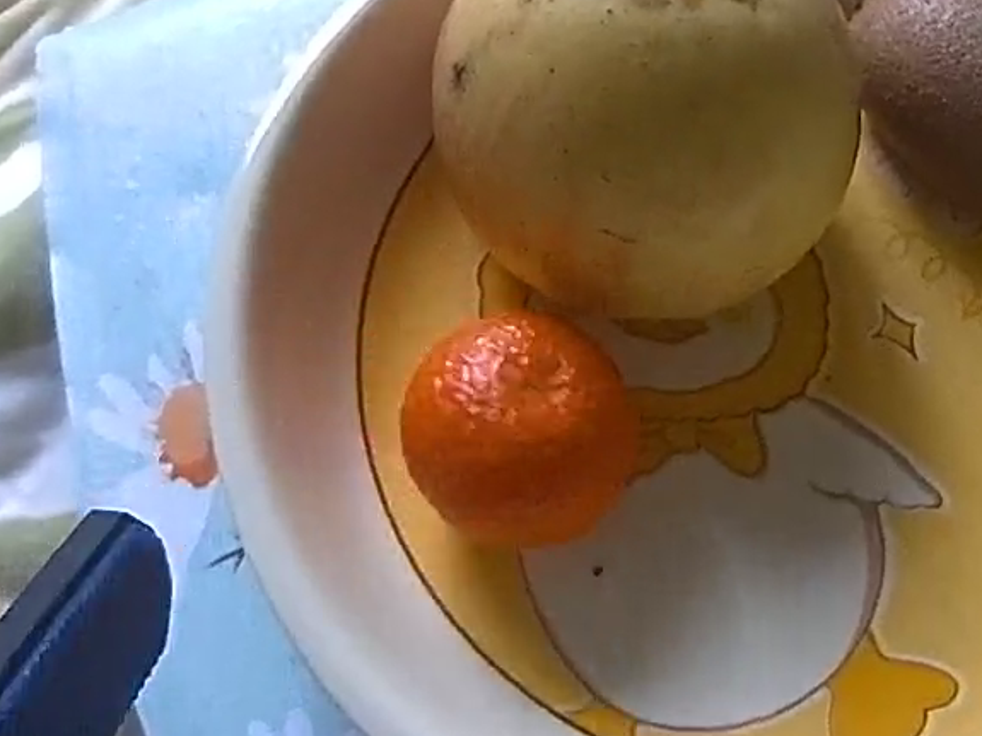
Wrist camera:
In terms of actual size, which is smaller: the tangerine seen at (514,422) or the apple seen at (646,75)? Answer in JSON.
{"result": "tangerine"}
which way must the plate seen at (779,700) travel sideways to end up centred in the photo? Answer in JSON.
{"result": "left"}
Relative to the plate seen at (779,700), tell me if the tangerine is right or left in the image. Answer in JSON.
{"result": "left"}
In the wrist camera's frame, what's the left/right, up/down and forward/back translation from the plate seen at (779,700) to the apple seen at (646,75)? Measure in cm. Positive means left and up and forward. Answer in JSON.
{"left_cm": 2.2, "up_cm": 9.6, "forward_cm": -0.8}
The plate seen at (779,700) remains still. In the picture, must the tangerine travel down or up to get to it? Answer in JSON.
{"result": "down"}
